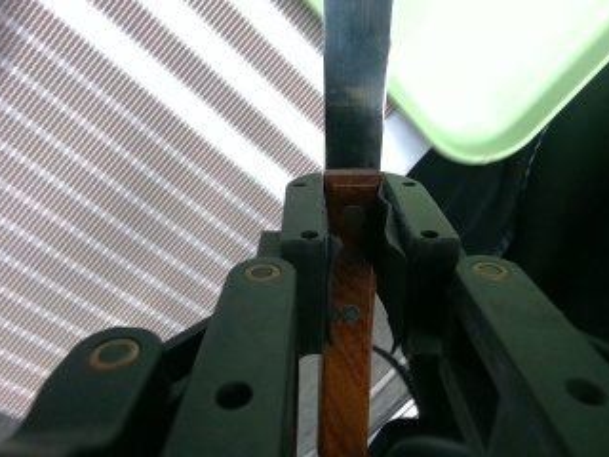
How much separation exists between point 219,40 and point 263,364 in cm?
14.0

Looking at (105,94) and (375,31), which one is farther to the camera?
(105,94)

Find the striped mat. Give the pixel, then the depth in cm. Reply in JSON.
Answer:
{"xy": [109, 191], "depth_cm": 16.9}

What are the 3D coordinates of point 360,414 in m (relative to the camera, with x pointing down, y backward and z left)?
(0.051, -0.113, -0.016)

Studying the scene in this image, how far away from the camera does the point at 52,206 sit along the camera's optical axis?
167mm

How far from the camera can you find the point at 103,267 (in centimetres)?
17.9

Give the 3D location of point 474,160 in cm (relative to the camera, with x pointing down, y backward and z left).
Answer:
(-3.0, -18.2, -7.6)

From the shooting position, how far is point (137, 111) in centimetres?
16.2

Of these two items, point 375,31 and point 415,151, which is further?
point 415,151

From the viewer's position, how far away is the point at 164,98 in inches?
6.38

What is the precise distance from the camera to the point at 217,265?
0.618 ft

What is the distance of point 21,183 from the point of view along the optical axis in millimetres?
163

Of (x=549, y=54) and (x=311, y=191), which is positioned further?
(x=549, y=54)

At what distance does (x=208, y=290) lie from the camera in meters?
0.191

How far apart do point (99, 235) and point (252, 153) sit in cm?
7.2

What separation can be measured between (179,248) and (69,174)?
51 mm

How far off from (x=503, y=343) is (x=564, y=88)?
168mm

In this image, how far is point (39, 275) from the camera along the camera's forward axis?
175mm

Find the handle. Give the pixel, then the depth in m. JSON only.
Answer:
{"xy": [351, 315], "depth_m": 0.104}

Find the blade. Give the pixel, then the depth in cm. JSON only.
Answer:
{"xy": [356, 80], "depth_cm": 9.2}
